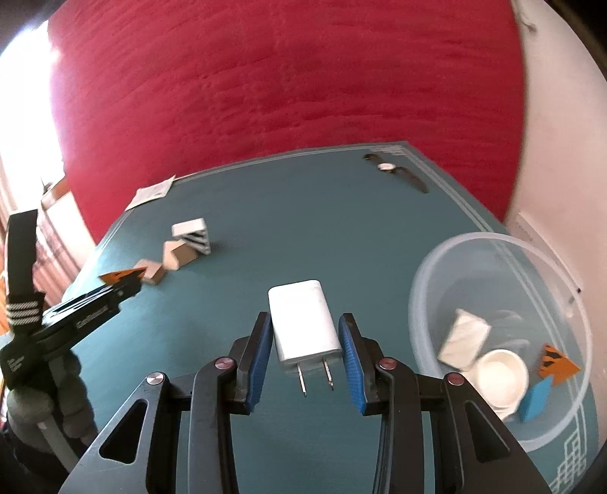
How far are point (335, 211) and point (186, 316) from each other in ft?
0.775

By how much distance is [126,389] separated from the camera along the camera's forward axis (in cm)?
16.4

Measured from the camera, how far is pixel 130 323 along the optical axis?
0.747 ft

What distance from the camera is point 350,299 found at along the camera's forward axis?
8.62 inches

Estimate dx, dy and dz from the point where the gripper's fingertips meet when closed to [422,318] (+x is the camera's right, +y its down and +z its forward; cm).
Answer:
(8.6, 0.7, 2.5)

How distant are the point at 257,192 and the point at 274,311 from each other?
13.05 inches

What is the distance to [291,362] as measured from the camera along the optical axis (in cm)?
9.7

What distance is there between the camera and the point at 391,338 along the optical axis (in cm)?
18.3

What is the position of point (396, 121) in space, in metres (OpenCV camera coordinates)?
(0.236, -0.350, 0.496)

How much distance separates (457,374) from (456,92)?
70.0 cm

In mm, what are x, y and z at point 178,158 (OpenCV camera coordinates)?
(-349, -279, 546)

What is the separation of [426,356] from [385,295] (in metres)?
0.088

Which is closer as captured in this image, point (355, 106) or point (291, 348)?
point (291, 348)

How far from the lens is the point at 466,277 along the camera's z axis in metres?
0.208

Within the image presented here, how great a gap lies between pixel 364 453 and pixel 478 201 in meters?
0.384

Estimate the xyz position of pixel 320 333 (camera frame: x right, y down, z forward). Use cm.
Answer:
(0.8, 3.4, 10.5)

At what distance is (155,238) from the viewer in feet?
1.169

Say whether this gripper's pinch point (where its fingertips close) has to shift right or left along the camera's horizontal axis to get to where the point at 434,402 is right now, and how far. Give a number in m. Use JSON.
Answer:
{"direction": "right", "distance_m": 0.045}

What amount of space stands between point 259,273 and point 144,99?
0.617m

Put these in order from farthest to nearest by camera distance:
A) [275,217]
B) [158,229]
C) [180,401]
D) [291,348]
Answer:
[158,229] > [275,217] > [291,348] > [180,401]

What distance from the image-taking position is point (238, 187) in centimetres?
43.8

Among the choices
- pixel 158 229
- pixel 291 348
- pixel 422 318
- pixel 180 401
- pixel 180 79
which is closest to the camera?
pixel 180 401

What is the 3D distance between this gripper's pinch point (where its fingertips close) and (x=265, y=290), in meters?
0.119

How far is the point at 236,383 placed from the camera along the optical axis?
0.071 m

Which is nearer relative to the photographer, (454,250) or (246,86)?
(454,250)

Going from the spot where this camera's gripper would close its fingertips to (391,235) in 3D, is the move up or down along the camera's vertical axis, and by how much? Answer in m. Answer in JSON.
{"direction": "up", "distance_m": 0.065}

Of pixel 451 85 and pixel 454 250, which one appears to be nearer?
pixel 454 250
